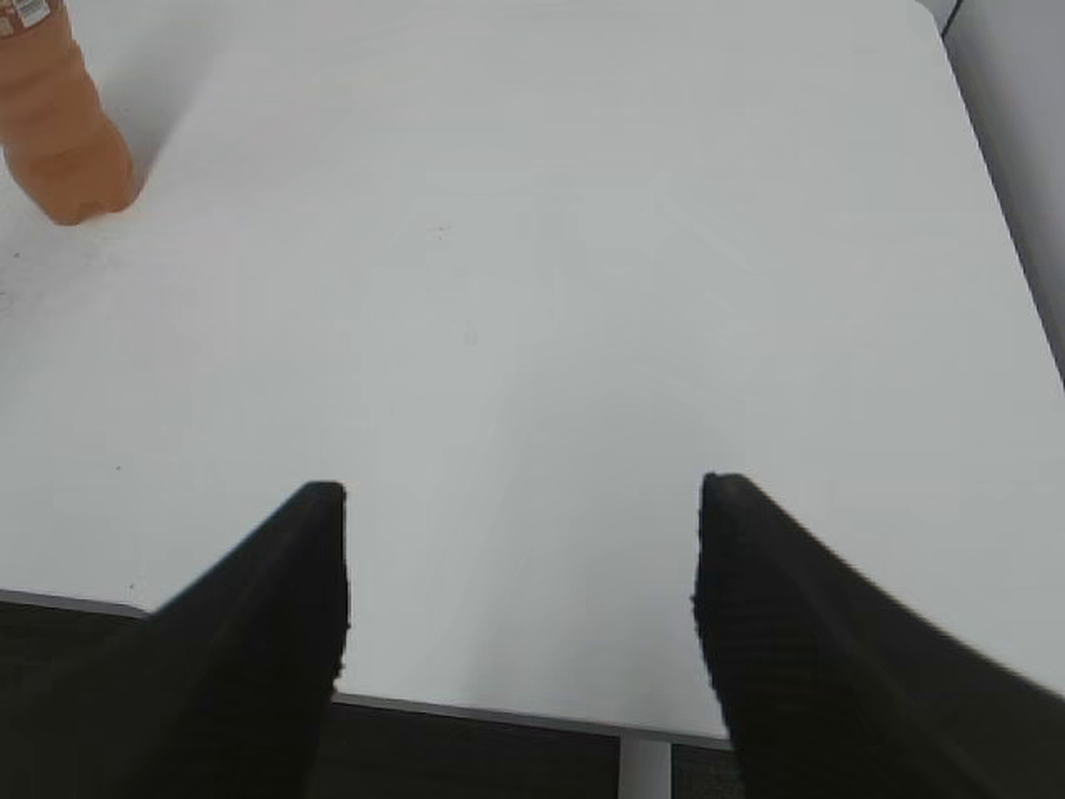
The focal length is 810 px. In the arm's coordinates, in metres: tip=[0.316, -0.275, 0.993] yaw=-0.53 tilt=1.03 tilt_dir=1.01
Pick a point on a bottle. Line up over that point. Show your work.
Bottle: pixel (64, 150)
Where the gripper would land: (483, 792)
Error right in the image ≈ -0.226 m
Error up in the image ≈ 0.299 m
Image right, in the arm's axes = (cos(yaw), sin(yaw)) = (cos(-0.53), sin(-0.53)) = (0.863, -0.506)
Image up, in the arm's axes = (-sin(yaw), cos(yaw)) = (0.506, 0.863)
Move = error right × image right + error up × image up = -0.226 × (0.863, -0.506) + 0.299 × (0.506, 0.863) = (-0.044, 0.372) m
Target = tip + move = (0.316, -0.275) + (-0.044, 0.372) = (0.272, 0.097) m
Length of the move = √((-0.044)² + 0.372²) = 0.375 m
Already lined up (within 0.02 m)? 0.375 ≥ 0.02, so no
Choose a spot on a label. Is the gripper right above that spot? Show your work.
Label: pixel (20, 24)
Where the gripper would land: (483, 792)
Error right in the image ≈ -0.221 m
Error up in the image ≈ 0.304 m
Image right, in the arm's axes = (cos(yaw), sin(yaw)) = (cos(-0.53), sin(-0.53)) = (0.863, -0.506)
Image up, in the arm's axes = (-sin(yaw), cos(yaw)) = (0.506, 0.863)
Move = error right × image right + error up × image up = -0.221 × (0.863, -0.506) + 0.304 × (0.506, 0.863) = (-0.037, 0.374) m
Target = tip + move = (0.316, -0.275) + (-0.037, 0.374) = (0.279, 0.099) m
Length of the move = √((-0.037)² + 0.374²) = 0.376 m
Lined up (within 0.02 m)? 0.376 ≥ 0.02, so no
